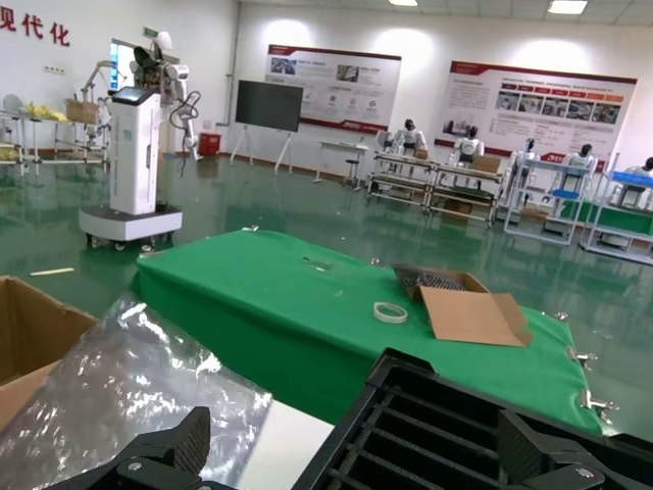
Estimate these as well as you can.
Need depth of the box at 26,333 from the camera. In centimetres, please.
56.3 centimetres

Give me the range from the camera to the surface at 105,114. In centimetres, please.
564.4 centimetres

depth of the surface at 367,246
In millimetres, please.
4201 millimetres

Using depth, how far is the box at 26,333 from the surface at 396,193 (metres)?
6.635 metres

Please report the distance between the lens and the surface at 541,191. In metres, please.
5.876 metres

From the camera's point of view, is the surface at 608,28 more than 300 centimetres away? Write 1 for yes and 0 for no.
1

